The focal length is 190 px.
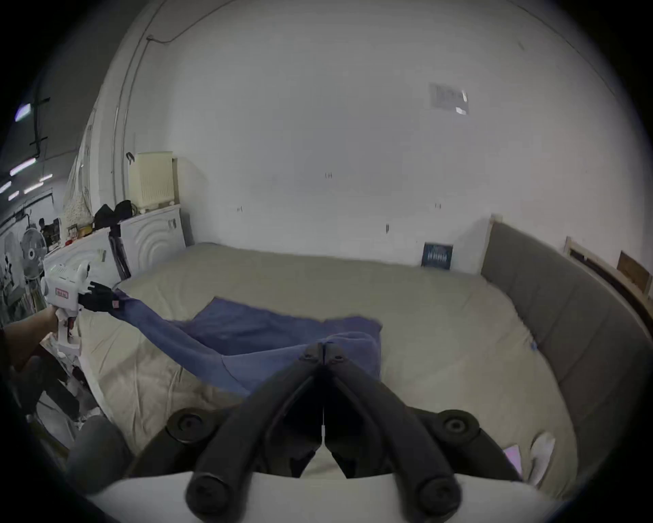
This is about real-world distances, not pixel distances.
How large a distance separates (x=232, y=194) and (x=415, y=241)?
1.226m

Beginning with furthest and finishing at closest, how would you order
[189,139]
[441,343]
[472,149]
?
[189,139] > [472,149] > [441,343]

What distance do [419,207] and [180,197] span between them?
1898 mm

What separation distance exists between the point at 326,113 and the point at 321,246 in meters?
0.785

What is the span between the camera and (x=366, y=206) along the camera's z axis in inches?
39.70

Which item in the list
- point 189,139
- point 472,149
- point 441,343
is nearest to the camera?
point 441,343

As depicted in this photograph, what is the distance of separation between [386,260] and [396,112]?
832mm

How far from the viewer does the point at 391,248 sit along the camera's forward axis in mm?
1050

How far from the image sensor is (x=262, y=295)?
70.9 cm

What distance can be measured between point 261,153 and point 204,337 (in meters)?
1.076

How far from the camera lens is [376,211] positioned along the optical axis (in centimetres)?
100.3

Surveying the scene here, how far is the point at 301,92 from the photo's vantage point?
0.838 meters

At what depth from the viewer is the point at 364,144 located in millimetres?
884

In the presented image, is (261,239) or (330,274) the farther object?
(261,239)

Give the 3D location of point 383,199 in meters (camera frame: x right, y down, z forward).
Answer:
(0.303, -0.333, 0.969)

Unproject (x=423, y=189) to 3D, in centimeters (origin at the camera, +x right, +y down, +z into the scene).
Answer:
(51.0, -38.1, 88.7)

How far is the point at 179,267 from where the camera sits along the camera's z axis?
92.2 cm

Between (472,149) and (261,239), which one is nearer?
(472,149)

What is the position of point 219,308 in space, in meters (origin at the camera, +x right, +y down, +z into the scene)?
(-0.379, 0.164, 0.603)

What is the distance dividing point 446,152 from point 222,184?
1.442m

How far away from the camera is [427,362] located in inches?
15.78

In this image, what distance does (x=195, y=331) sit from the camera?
460 millimetres

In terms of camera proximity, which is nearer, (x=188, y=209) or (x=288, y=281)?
(x=288, y=281)
